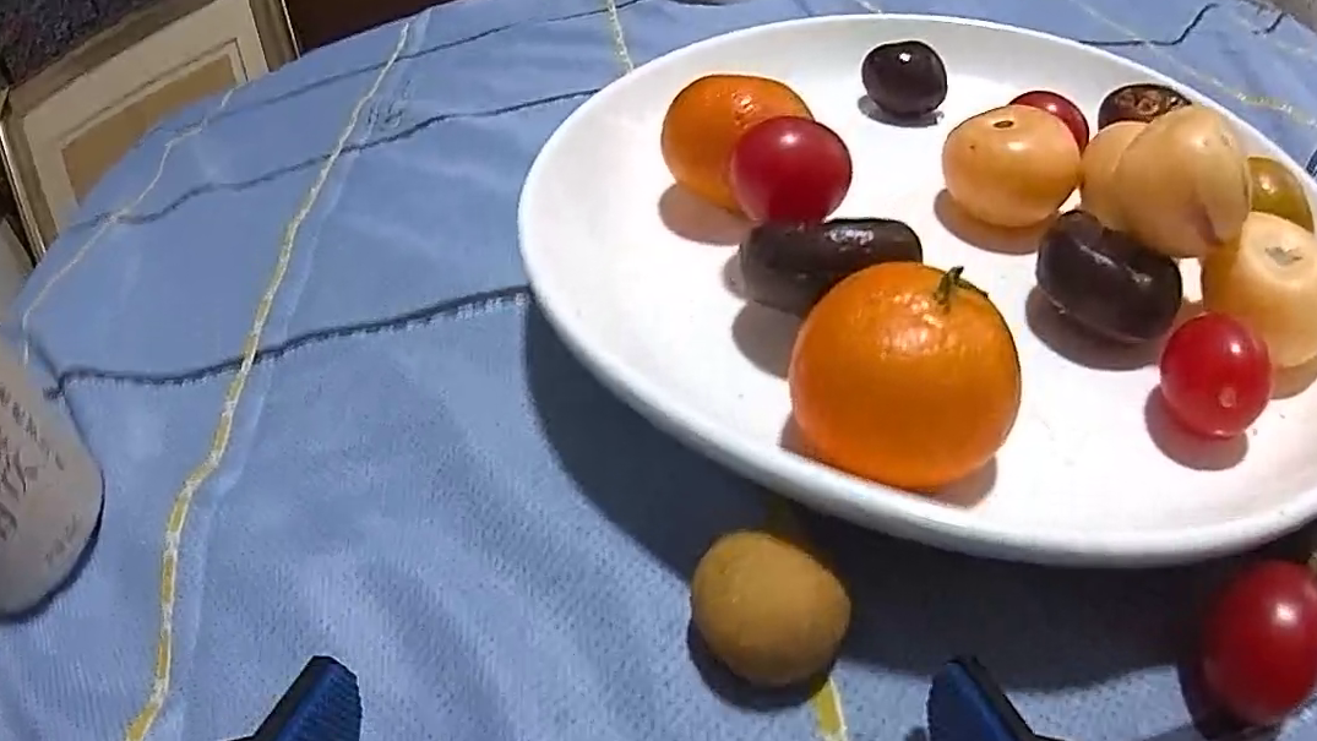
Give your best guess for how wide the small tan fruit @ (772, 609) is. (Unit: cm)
around 2.9 cm
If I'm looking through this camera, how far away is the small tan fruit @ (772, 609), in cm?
around 12.3 cm
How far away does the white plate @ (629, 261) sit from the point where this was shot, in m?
around 0.205 m
